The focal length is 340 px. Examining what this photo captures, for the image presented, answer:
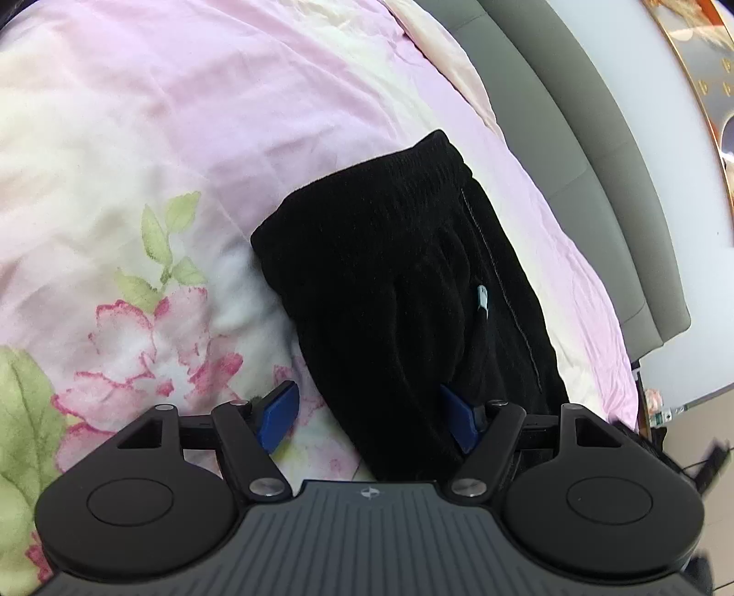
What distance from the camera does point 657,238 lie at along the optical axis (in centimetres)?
99.2

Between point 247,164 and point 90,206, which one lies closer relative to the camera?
point 90,206

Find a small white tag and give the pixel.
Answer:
[482,296]

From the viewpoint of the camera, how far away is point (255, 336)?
145 mm

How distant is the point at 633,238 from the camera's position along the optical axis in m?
1.02

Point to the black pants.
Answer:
(399, 284)

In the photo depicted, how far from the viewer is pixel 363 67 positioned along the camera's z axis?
0.34 m

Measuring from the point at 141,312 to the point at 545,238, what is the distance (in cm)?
80.7

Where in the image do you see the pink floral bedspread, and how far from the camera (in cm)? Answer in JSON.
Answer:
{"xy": [161, 151], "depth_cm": 12.7}

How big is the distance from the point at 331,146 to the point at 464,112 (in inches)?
21.00

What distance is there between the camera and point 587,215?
39.71 inches

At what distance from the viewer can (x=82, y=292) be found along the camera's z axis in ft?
0.28

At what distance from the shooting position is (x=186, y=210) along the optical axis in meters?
0.13

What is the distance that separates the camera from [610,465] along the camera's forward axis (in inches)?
2.14

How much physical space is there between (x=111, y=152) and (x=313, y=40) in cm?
26.3

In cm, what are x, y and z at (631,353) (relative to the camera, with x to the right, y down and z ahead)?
(121.1, 24.4, 122.2)

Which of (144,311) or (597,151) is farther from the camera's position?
(597,151)

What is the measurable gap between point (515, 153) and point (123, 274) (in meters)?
1.13

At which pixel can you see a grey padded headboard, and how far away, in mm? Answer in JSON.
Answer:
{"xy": [583, 151], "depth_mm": 926}

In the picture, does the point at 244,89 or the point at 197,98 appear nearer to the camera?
the point at 197,98

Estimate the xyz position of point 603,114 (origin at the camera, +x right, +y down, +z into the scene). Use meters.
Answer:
(0.822, -0.652, 0.850)
